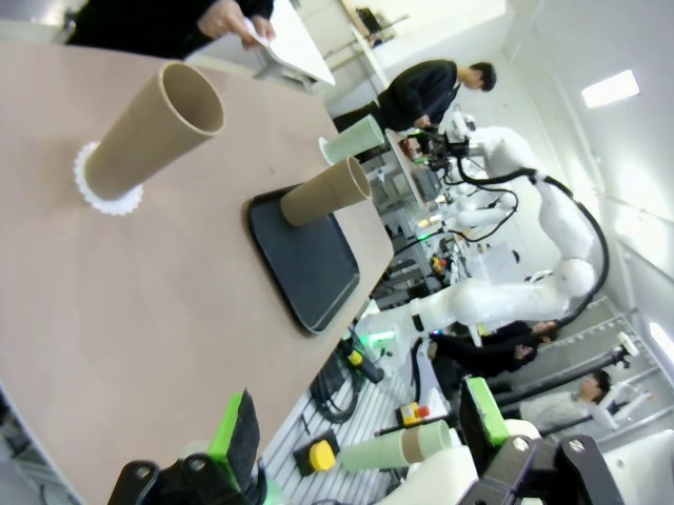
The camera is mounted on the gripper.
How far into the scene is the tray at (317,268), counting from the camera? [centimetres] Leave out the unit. 75.8
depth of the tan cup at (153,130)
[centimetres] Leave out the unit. 30.1
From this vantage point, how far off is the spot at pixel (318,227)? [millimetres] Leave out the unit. 833
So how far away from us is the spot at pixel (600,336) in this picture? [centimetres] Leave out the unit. 353.4
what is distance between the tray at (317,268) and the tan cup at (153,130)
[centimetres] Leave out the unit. 49.2
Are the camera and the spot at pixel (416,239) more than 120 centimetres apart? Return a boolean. True
